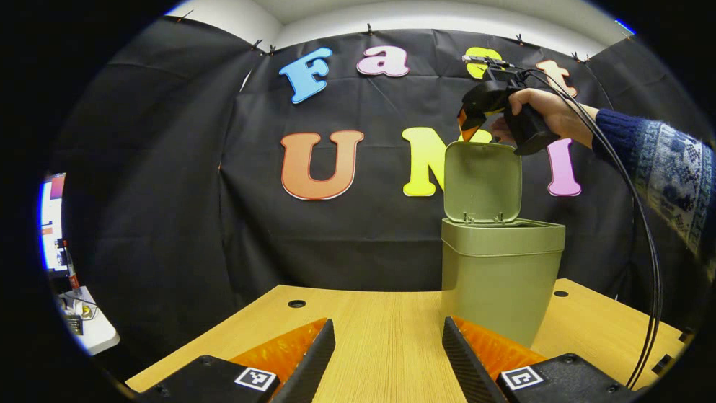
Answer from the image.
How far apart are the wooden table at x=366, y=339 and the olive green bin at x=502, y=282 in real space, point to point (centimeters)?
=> Measured point to point, the wooden table at x=366, y=339 and the olive green bin at x=502, y=282 are 27.9 centimeters apart.
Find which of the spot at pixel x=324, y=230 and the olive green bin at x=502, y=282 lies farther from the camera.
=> Comparing the spot at pixel x=324, y=230 with the olive green bin at x=502, y=282, the object at greater depth is the spot at pixel x=324, y=230.
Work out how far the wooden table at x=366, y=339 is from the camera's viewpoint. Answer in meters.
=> The depth of the wooden table at x=366, y=339 is 0.363 meters.
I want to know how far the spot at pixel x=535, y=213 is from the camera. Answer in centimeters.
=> In this image, the depth of the spot at pixel x=535, y=213 is roughly 68.4 centimeters.
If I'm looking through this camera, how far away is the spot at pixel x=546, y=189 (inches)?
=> Along the camera's viewing axis, the spot at pixel x=546, y=189 is 26.4 inches out.
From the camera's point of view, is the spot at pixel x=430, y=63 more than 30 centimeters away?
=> Yes.
